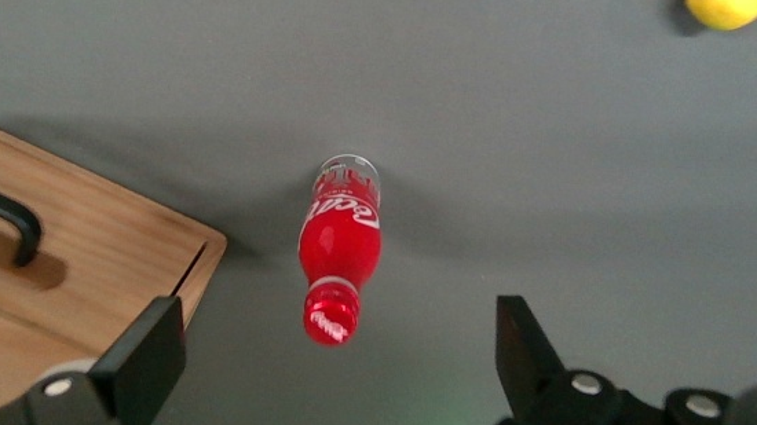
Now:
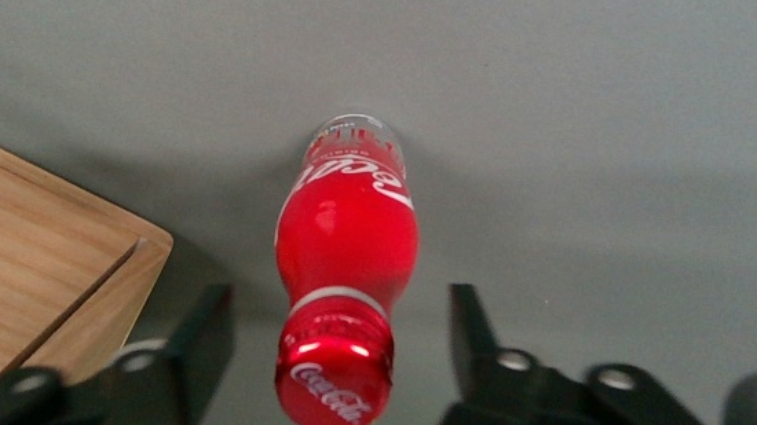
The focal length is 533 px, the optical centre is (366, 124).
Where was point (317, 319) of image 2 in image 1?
[322, 292]
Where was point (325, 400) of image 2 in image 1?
[326, 330]
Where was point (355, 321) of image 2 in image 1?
[340, 294]
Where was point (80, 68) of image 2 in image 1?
[161, 127]
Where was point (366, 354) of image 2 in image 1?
[345, 311]
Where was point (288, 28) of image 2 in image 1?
[301, 98]
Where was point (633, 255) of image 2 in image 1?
[545, 245]
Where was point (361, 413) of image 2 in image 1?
[343, 336]
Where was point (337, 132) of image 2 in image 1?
[334, 172]
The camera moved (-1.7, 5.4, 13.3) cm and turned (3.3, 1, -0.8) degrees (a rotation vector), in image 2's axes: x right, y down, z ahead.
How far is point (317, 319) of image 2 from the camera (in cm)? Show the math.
In image 1: (322, 292)
Lens distortion: small
Corrected for the turn = (322, 292) rotated by (-3.3, -1, 0.8) degrees = (309, 326)
Parallax in x = 309 - 317 = -8 px, too small to triangulate
Estimated depth: about 12.8 cm
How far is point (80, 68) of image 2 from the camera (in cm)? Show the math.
In image 1: (161, 127)
Lens distortion: small
Corrected for the turn = (161, 127) rotated by (-3.3, -1, 0.8) degrees = (150, 155)
Parallax in y = 155 - 68 = 87 px
Pixels from centre = 155 - 124 = 31 px
Depth = (focal length * move down - pixels from centre * move ahead) / parallax = (533 * 5.4 - 31 * 13.3) / 87 = (2878.2 - 412.3) / 87 = 2465.9 / 87 = 28.3 cm
